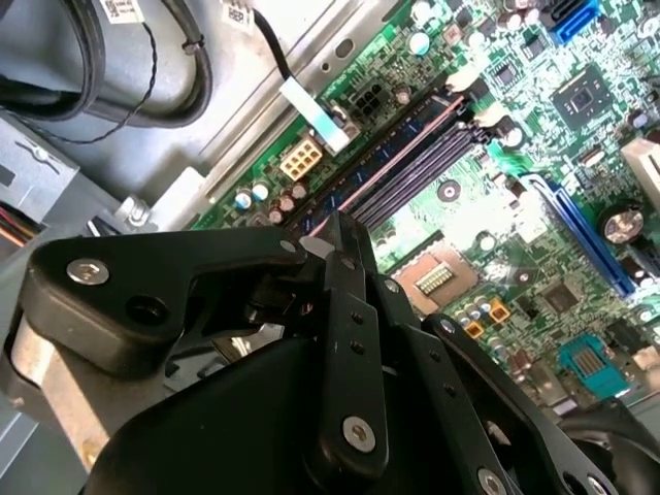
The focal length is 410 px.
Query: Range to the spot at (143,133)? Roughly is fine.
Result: Looks like 204 mm.
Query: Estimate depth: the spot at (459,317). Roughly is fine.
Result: 245 mm, roughly.
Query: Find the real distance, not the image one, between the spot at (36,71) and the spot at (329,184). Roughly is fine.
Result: Somewhere around 143 mm.
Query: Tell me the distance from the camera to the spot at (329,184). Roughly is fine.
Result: Looks like 195 mm.
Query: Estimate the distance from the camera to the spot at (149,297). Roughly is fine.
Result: Roughly 71 mm.
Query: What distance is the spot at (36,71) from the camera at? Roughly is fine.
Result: About 183 mm from the camera.
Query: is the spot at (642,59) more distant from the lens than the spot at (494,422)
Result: yep
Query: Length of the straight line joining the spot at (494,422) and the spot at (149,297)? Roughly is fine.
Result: It comes to 82 mm.
